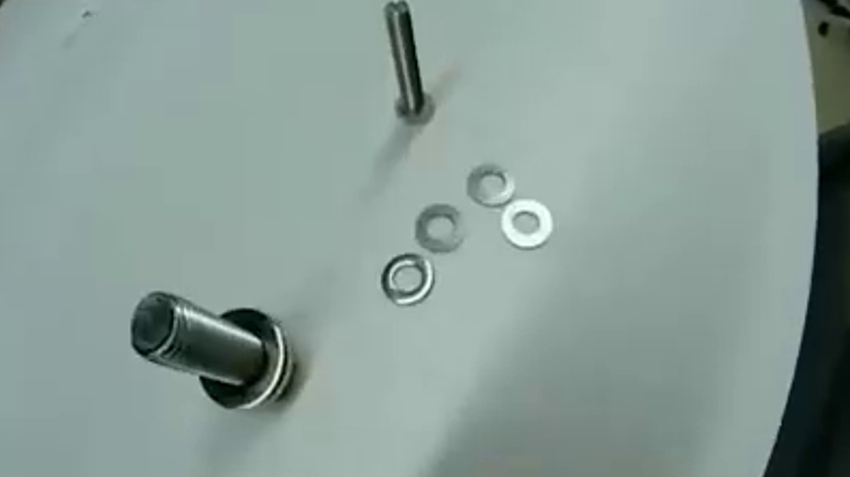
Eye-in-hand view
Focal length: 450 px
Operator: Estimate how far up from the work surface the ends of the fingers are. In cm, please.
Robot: 2.9
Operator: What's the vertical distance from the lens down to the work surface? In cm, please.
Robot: 16.2
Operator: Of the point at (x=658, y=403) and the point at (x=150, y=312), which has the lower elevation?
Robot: point at (x=658, y=403)
